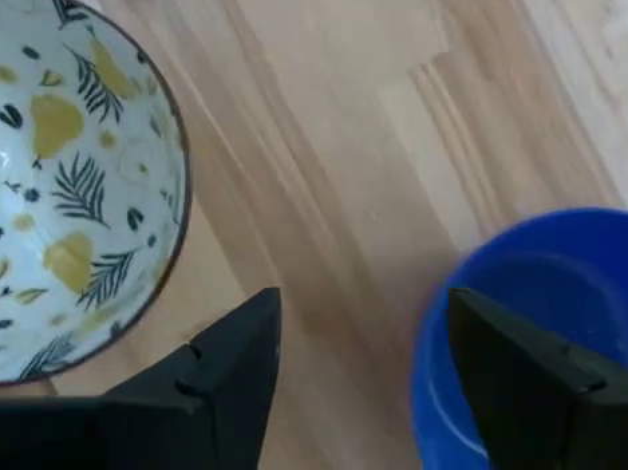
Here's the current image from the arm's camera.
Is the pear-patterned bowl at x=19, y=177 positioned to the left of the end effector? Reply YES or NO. YES
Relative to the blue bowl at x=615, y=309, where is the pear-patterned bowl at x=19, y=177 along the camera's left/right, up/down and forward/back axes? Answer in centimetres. left: 22.8 cm, up: 5.1 cm, back: 1.1 cm
